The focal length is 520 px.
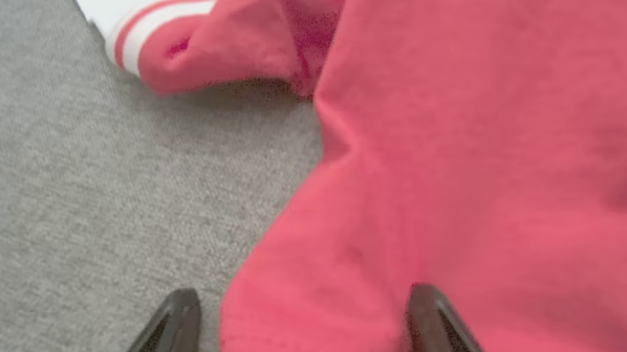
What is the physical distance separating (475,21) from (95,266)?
0.316ft

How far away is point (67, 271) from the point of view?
106 mm

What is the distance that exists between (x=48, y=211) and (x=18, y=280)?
0.74 inches

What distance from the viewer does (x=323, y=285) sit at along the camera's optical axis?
92 millimetres

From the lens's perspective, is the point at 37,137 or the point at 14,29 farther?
the point at 14,29

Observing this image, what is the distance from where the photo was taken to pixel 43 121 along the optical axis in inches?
5.48

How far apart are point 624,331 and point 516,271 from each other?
0.79 inches

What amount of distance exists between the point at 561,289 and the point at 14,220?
11.6 centimetres

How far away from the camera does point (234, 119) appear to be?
5.42 inches

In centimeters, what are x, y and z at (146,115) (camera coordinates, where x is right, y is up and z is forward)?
(-4.4, 1.6, 13.9)

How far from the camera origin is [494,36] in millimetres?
115

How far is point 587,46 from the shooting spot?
109 mm

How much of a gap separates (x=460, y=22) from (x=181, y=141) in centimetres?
7.0

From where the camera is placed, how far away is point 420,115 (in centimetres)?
11.4

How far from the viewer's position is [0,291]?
0.338 feet

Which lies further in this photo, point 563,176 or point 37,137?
point 37,137

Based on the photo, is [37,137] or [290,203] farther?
[37,137]

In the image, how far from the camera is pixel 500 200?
10.5 centimetres

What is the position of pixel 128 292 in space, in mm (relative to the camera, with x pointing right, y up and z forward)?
(-38, -24, 102)

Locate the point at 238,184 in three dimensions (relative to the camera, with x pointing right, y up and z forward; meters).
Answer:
(-0.018, -0.002, 0.122)

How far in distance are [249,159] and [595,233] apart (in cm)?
7.6

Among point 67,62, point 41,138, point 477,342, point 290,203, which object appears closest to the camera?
point 477,342

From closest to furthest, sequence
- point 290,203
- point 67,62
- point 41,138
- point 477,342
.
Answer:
point 477,342, point 290,203, point 41,138, point 67,62
